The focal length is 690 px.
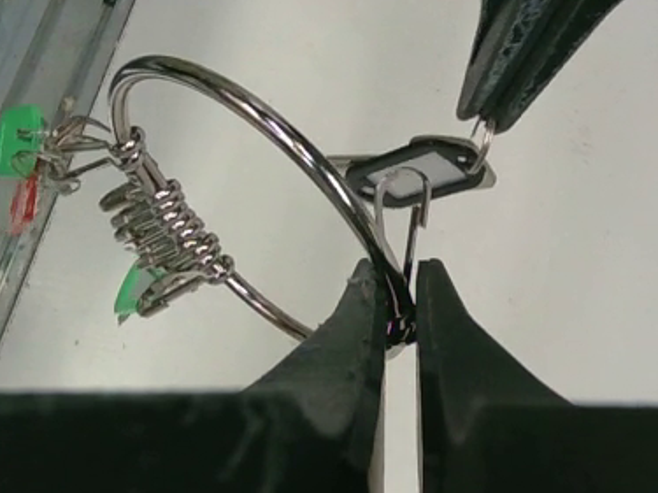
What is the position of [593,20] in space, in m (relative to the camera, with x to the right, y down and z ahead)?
(0.057, -0.049, 0.139)

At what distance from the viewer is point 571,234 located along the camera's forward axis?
2.279ft

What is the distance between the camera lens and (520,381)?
8.2 cm

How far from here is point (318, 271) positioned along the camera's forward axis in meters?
0.550

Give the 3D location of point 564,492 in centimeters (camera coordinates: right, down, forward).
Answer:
(1.1, 1.1, 3.2)

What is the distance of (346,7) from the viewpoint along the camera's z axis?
0.592 meters

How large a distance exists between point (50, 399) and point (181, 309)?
0.468 metres

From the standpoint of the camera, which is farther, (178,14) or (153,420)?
(178,14)

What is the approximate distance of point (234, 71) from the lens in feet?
1.752

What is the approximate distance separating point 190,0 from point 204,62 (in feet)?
0.160

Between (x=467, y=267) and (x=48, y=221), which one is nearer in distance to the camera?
(x=48, y=221)

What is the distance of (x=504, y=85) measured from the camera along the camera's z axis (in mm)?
155

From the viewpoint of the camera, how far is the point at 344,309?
112 mm

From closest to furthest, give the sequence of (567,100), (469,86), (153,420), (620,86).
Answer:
(153,420), (469,86), (567,100), (620,86)

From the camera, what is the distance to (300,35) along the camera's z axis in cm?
56.6

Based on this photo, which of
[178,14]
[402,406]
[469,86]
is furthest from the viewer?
[178,14]

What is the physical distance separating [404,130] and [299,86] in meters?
0.107

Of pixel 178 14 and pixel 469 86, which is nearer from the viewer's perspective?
pixel 469 86

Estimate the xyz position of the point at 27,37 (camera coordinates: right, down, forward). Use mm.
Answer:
(-200, -140, 470)

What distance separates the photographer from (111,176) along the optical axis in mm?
482

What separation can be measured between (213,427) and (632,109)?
33.14 inches

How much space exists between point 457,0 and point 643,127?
0.298 meters

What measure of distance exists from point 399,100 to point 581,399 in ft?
1.143
